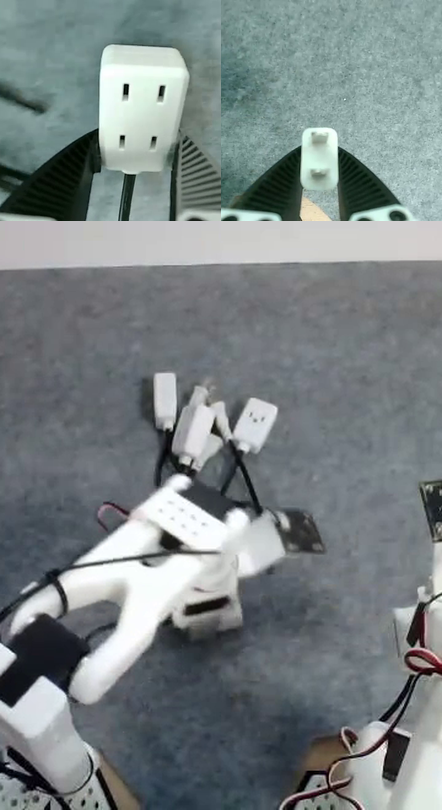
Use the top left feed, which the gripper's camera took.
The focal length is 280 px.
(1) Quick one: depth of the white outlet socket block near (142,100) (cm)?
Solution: The depth is 9.3 cm.
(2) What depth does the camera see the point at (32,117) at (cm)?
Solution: Approximately 12.5 cm.
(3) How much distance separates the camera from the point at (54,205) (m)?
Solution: Its depth is about 0.087 m.
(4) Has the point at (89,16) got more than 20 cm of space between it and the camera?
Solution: No.
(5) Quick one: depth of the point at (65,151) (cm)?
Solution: The depth is 10.8 cm.
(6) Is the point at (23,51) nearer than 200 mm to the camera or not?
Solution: Yes.
